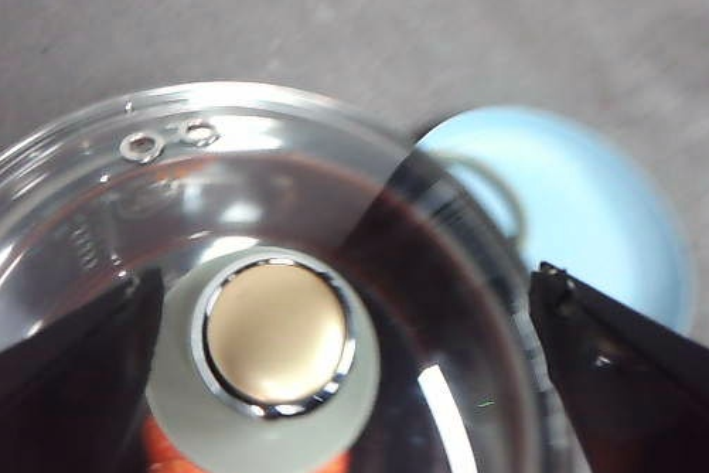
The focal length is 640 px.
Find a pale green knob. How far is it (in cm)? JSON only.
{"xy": [269, 360], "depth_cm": 17.5}
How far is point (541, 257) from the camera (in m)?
0.45
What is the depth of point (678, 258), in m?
0.45
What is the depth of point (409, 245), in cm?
29.7
